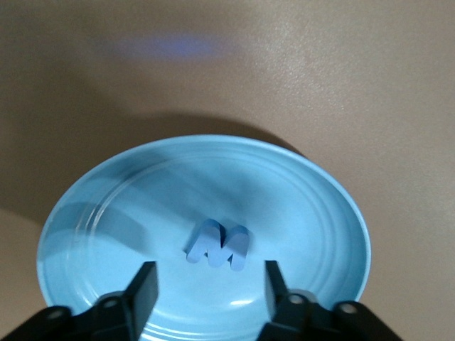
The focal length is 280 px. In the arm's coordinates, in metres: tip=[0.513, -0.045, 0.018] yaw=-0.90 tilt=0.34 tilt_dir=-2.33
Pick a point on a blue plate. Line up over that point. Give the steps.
Blue plate: pixel (107, 213)
Going straight down, the gripper lands at: (211, 259)
Error right in the picture ≈ -0.060 m
Error up in the picture ≈ 0.034 m
Picture right, in the arm's axes = (cos(yaw), sin(yaw)) = (cos(-0.90), sin(-0.90)) = (0.622, -0.783)
Picture up, in the arm's axes = (-sin(yaw), cos(yaw)) = (0.783, 0.622)
Move = error right × picture right + error up × picture up = -0.060 × (0.622, -0.783) + 0.034 × (0.783, 0.622) = (-0.011, 0.068) m
Goal = tip + move = (0.513, -0.045) + (-0.011, 0.068) = (0.502, 0.023) m
Distance to move = √((-0.011)² + 0.068²) = 0.069 m
Lined up before the move (within 0.02 m)? 0.069 ≥ 0.02, so no
